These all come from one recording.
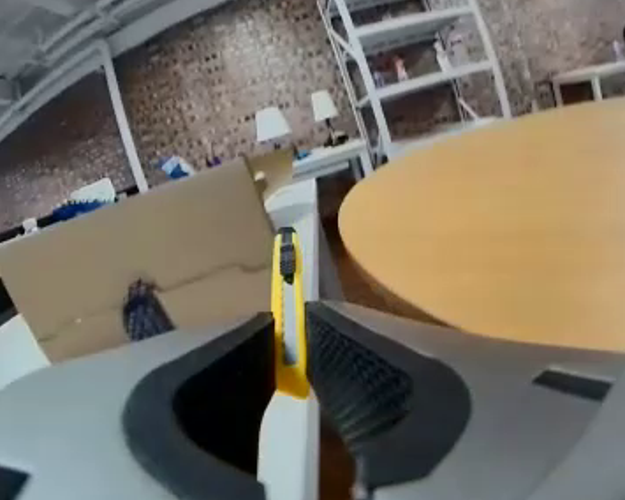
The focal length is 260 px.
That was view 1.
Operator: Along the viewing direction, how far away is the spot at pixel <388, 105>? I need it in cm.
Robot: It's 195cm away.
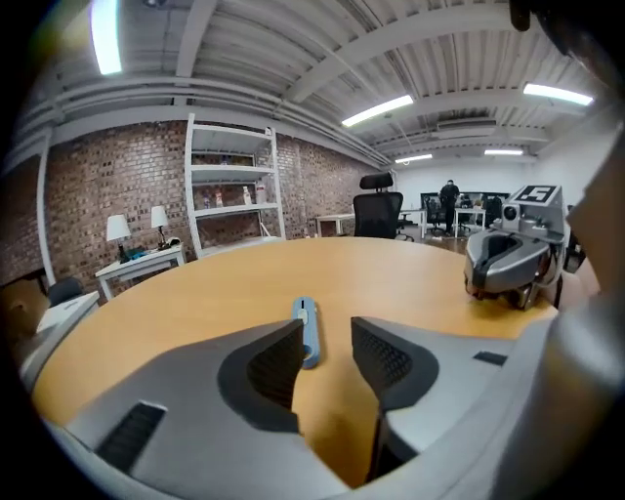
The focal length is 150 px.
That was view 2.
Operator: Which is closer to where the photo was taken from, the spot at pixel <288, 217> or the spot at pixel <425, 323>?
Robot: The spot at pixel <425, 323>, it seems.
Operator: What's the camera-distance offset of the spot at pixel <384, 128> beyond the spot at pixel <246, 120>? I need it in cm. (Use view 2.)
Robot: By about 123cm.
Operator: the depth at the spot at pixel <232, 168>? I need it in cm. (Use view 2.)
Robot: It's 120cm away.
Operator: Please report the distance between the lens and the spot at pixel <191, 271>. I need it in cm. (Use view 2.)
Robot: I'd say 39cm.
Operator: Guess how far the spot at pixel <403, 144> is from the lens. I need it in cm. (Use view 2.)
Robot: Depth: 352cm.
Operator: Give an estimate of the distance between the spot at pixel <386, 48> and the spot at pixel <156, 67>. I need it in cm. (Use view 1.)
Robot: I'd say 204cm.
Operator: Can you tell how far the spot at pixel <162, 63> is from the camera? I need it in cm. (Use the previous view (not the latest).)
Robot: 171cm from the camera.
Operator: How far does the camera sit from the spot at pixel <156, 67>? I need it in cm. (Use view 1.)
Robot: The camera is 171cm from the spot at pixel <156, 67>.
